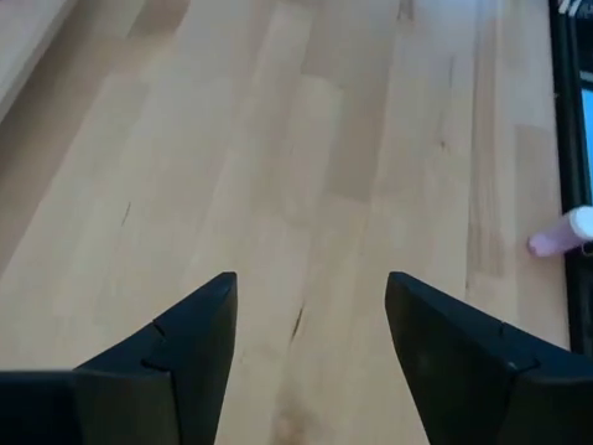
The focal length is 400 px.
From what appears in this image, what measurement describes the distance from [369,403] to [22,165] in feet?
1.169

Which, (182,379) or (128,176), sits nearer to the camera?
(182,379)

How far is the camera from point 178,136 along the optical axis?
375 millimetres

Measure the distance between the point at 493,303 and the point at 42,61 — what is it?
48.6cm

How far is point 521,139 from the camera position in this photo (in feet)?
1.426

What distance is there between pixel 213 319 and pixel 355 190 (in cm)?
31.4

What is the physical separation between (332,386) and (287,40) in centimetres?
35.4

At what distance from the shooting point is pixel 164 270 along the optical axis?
0.325m

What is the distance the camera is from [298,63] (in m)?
0.431

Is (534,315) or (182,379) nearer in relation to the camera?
(182,379)

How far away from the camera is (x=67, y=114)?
36.7 cm

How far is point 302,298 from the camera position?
33.4 cm

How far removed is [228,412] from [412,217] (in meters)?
0.231

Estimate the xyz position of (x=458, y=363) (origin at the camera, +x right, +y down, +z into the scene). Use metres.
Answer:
(0.028, 0.025, 0.071)

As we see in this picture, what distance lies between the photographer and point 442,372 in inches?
3.00

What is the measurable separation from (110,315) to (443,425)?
0.290 meters

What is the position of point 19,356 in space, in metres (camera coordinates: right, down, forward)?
(-0.207, 0.100, 0.284)

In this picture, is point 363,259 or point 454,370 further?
point 363,259

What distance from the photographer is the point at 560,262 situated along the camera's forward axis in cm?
38.4

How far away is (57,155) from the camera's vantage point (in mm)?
350

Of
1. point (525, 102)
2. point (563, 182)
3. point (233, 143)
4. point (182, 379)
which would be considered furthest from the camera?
point (525, 102)

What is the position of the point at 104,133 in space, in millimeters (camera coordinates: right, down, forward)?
(-180, -84, 365)

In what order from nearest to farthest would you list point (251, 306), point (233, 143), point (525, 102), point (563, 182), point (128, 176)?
point (251, 306) < point (128, 176) < point (233, 143) < point (563, 182) < point (525, 102)
